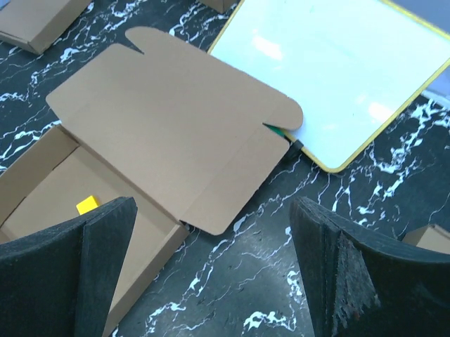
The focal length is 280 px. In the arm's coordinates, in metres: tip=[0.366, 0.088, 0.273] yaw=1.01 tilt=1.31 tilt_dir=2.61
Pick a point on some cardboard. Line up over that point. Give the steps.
Cardboard: at (432, 236)
Where the gripper would land: (235, 260)
Error right in the image ≈ 0.228 m
Error up in the image ≈ 0.012 m
Image right, in the arm's axes = (cos(yaw), sin(yaw)) = (cos(1.01), sin(1.01)) = (0.532, 0.847)
Image up, in the arm's axes = (-sin(yaw), cos(yaw)) = (-0.847, 0.532)
Move = error right × image right + error up × image up = 0.228 × (0.532, 0.847) + 0.012 × (-0.847, 0.532) = (0.111, 0.200) m
Goal = tip + move = (0.366, 0.088) + (0.111, 0.200) = (0.477, 0.288) m
Distance to move = √(0.111² + 0.200²) = 0.229 m
Lined up before the move (within 0.02 m)? 0.229 ≥ 0.02, so no
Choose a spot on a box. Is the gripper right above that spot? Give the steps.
Box: at (163, 129)
Where the gripper would land: (235, 260)
Error right in the image ≈ -0.097 m
Error up in the image ≈ 0.180 m
Image right, in the arm's axes = (cos(yaw), sin(yaw)) = (cos(1.01), sin(1.01)) = (0.532, 0.847)
Image up, in the arm's axes = (-sin(yaw), cos(yaw)) = (-0.847, 0.532)
Move = error right × image right + error up × image up = -0.097 × (0.532, 0.847) + 0.180 × (-0.847, 0.532) = (-0.204, 0.014) m
Goal = tip + move = (0.366, 0.088) + (-0.204, 0.014) = (0.162, 0.102) m
Distance to move = √((-0.204)² + 0.014²) = 0.204 m
Lined up (within 0.02 m)? 0.204 ≥ 0.02, so no
